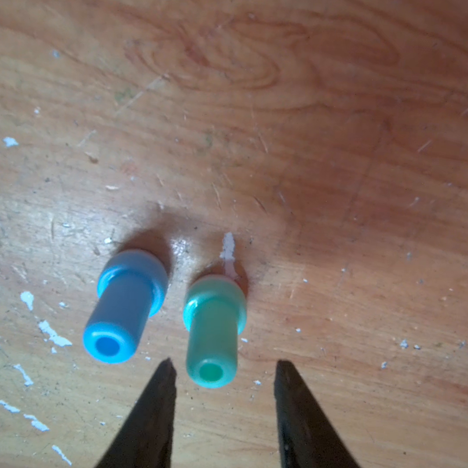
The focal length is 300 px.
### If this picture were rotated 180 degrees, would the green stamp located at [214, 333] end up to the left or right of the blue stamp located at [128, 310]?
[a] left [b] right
[a]

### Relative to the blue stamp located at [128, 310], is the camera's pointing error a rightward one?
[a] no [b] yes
[b]

